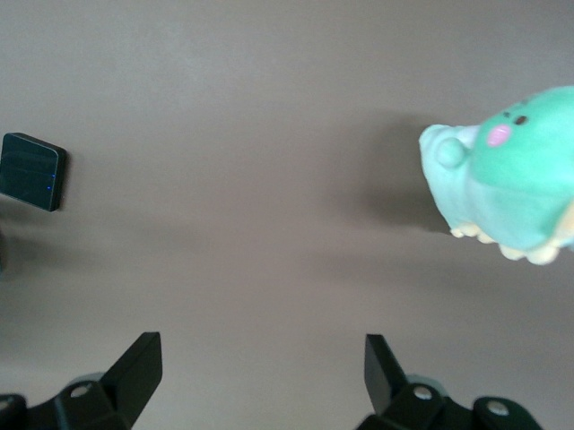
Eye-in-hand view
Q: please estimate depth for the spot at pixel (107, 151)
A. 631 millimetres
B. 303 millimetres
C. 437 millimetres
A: C
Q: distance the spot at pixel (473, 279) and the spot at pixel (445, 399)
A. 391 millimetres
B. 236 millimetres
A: A
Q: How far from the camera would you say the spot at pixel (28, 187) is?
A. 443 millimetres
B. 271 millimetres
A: A
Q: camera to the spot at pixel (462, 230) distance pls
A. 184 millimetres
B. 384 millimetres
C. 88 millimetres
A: B
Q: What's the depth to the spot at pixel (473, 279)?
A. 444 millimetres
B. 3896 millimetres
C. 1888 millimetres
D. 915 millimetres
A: A
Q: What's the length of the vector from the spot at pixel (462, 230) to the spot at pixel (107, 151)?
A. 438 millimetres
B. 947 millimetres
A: A
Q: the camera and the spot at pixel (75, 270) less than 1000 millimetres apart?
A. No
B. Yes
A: B
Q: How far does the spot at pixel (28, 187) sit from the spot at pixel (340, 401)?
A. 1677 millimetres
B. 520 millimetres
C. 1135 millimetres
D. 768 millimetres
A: B
